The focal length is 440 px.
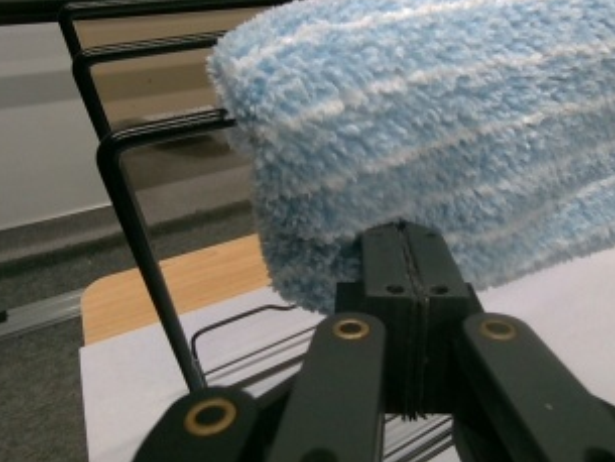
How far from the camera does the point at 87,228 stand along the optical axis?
1.382 m

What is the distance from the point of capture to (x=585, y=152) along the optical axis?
0.415 ft

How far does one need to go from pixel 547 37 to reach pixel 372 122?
0.189 ft

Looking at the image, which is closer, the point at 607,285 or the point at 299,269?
the point at 299,269

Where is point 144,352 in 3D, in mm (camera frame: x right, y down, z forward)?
(-126, 94, 353)

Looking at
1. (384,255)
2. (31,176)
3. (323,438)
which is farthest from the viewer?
(31,176)

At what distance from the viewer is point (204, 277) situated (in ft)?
1.436

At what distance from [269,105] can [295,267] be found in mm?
49

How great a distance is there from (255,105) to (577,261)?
0.447 metres

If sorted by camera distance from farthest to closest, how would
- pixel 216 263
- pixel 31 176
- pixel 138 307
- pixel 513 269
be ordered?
pixel 31 176 → pixel 216 263 → pixel 138 307 → pixel 513 269

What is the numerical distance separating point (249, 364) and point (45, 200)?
3.869ft

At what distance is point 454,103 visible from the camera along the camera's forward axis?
11.2 cm

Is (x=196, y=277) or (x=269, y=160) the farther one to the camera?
(x=196, y=277)

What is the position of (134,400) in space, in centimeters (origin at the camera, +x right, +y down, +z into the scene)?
(-12.2, 12.1, 32.2)

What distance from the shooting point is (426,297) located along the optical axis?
0.076 meters

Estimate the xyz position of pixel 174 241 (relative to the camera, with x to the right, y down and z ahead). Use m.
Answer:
(-0.398, 0.031, 1.366)

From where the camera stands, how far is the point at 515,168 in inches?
4.75

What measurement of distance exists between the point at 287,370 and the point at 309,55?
282mm

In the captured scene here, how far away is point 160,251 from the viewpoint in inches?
52.57

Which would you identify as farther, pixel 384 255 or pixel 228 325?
pixel 228 325

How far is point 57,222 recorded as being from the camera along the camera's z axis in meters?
1.337

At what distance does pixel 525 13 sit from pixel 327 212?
78 millimetres

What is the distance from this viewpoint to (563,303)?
0.388 m
